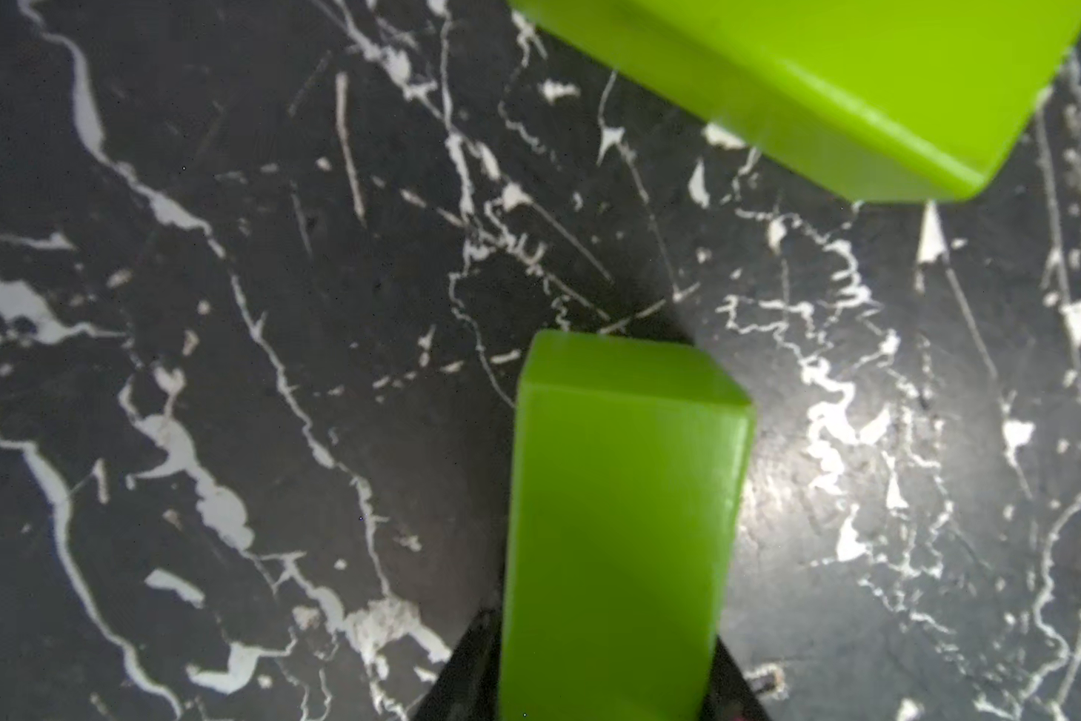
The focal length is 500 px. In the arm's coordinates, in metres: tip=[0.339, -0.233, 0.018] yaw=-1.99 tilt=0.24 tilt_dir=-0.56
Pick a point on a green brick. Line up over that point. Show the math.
Green brick: pixel (620, 560)
Where the gripper would land: (595, 641)
Gap right in the picture ~ 0.003 m
Gap up in the picture ~ 0.031 m
Picture right, in the arm's axes = (cos(yaw), sin(yaw)) = (cos(-1.99), sin(-1.99)) = (-0.407, -0.913)
Picture up, in the arm's axes = (-sin(yaw), cos(yaw)) = (0.913, -0.407)
Move = gap right * picture right + gap up * picture up = 0.003 * (-0.407, -0.913) + 0.031 * (0.913, -0.407) = (0.027, -0.015) m
New position = tip + move = (0.339, -0.233) + (0.027, -0.015) = (0.366, -0.248) m
Length of the move = sqrt(0.027**2 + (-0.015)**2) = 0.031 m
Lined up before moving (within 0.02 m)? 0.031 >= 0.02, so no
